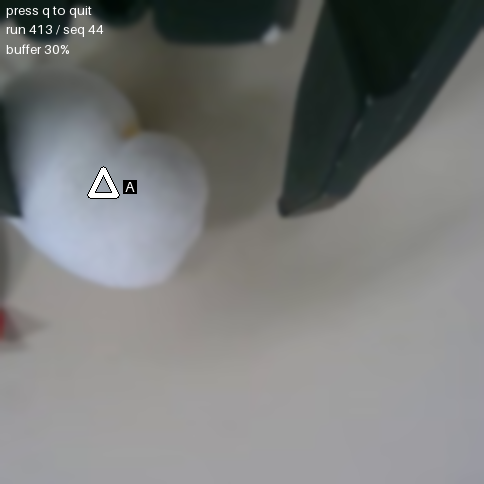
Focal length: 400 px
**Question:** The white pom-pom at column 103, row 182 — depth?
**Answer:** I'd estimate 3.6 inches.

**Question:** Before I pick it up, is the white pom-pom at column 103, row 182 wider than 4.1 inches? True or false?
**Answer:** False

